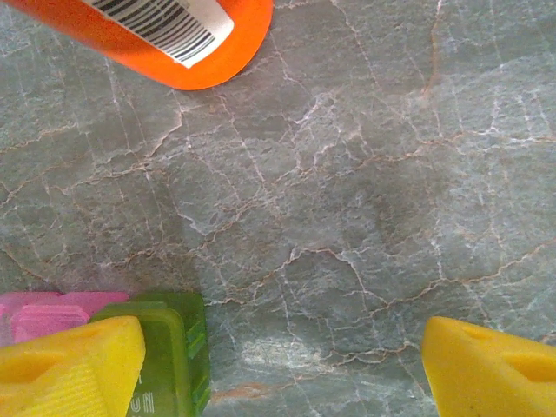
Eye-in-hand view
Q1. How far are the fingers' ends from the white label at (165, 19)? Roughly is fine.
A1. ~3 inches.

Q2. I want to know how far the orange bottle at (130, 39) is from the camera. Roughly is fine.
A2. ~3 inches.

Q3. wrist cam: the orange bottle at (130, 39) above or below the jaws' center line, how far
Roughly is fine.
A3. Up 3 inches.

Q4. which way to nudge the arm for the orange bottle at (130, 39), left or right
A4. Left.

